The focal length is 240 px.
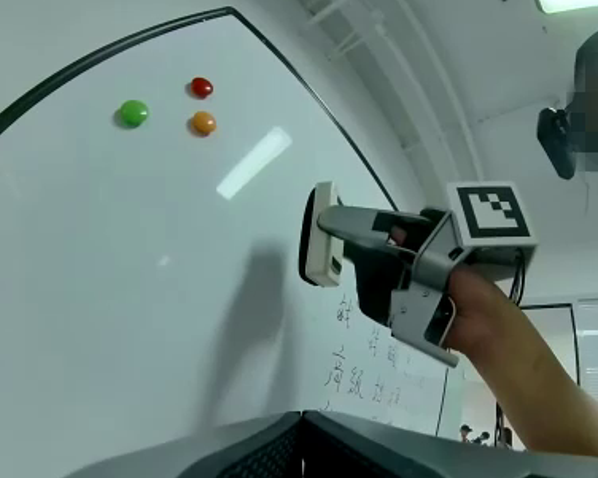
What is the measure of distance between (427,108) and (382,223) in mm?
1956

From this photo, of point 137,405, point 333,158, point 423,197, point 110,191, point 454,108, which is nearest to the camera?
point 137,405

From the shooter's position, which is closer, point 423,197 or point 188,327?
point 188,327

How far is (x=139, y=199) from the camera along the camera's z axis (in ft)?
0.68

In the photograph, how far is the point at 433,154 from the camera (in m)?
2.01

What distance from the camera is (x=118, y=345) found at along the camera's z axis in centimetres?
15.8

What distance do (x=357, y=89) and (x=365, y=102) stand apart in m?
0.11

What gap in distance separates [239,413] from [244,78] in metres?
0.46

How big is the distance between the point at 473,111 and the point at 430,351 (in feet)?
7.96

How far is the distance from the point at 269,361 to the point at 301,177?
0.27 metres

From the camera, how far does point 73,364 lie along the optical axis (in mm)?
128

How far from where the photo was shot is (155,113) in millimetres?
239

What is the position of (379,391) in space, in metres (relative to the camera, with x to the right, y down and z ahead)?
(0.163, 0.294, 0.397)

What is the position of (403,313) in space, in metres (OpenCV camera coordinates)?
(0.085, 0.058, 0.179)

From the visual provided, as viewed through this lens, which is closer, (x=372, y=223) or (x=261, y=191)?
(x=372, y=223)

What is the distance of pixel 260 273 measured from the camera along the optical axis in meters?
0.28

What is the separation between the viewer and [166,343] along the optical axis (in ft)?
0.61

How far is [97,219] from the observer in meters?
0.18

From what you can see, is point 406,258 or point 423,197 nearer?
point 406,258

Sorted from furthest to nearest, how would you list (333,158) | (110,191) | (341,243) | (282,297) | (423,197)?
1. (423,197)
2. (333,158)
3. (282,297)
4. (341,243)
5. (110,191)

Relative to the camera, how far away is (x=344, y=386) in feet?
1.08

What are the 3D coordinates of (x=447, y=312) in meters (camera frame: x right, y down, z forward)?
(0.124, 0.055, 0.174)

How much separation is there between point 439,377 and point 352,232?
0.80 metres
